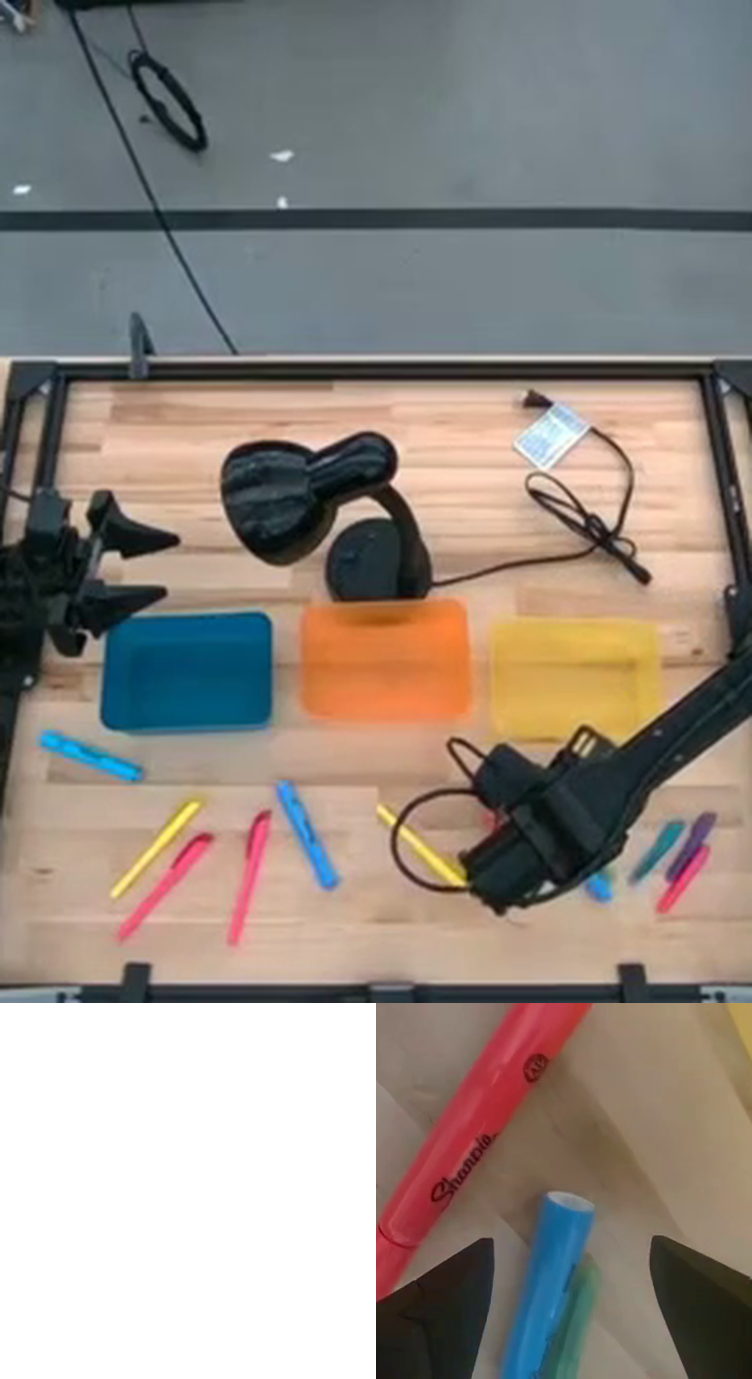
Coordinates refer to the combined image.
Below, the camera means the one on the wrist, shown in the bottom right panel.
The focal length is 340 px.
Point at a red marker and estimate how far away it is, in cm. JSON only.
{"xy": [467, 1154], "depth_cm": 9.9}
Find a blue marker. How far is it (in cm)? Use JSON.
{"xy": [548, 1279], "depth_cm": 11.7}
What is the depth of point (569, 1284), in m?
0.119
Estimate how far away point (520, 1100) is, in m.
0.098
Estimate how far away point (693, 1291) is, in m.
0.081
